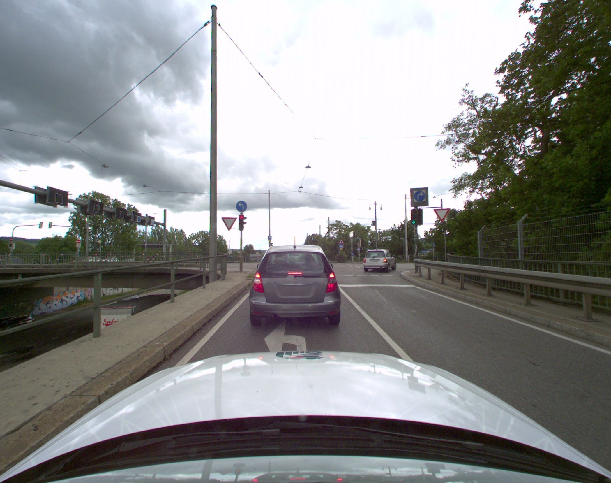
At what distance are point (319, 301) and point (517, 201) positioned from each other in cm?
994

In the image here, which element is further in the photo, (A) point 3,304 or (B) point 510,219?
(A) point 3,304

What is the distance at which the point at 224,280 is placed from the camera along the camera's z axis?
1142 centimetres

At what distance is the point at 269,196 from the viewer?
46.8 metres

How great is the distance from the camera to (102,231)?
7722 centimetres

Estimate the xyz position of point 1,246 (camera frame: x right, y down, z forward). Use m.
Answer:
(-52.81, 0.93, 47.04)

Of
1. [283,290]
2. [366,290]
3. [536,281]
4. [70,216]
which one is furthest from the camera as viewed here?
[70,216]

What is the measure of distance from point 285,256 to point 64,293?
49.7m

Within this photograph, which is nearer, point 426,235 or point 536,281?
point 536,281

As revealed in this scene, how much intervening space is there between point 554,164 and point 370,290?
7165 millimetres

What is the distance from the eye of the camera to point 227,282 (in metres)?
10.6

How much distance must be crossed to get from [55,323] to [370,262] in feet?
119

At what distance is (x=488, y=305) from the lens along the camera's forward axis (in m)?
7.12

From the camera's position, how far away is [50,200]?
69.0 ft

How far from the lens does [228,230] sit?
14.8m

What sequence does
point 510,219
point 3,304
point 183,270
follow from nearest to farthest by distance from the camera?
point 510,219 < point 183,270 < point 3,304

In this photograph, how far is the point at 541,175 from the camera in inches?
418

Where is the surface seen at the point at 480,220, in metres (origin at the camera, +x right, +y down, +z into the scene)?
(8.84, -1.05, 14.72)

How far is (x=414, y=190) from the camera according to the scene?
15622 mm

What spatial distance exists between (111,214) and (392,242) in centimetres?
4326

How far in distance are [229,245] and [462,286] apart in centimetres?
3521

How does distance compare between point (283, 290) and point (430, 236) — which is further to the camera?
point (430, 236)

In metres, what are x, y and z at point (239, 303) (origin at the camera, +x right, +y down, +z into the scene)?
(-1.78, 1.64, 7.50)
